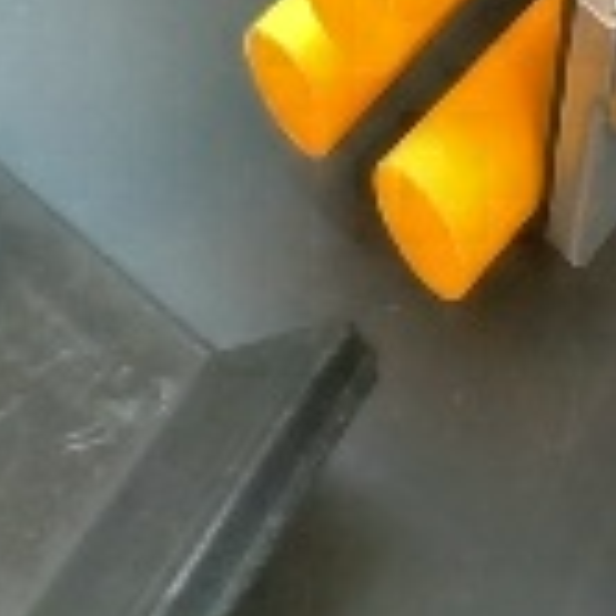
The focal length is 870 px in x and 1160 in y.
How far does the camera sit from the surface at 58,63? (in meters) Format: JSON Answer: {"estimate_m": 0.17}
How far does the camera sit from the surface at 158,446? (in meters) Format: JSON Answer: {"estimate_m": 0.13}
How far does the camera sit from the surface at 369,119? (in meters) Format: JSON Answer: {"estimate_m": 0.16}
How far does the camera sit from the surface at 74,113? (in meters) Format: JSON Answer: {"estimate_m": 0.17}
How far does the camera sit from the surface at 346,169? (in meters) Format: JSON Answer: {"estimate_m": 0.16}
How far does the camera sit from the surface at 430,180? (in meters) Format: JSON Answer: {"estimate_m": 0.12}
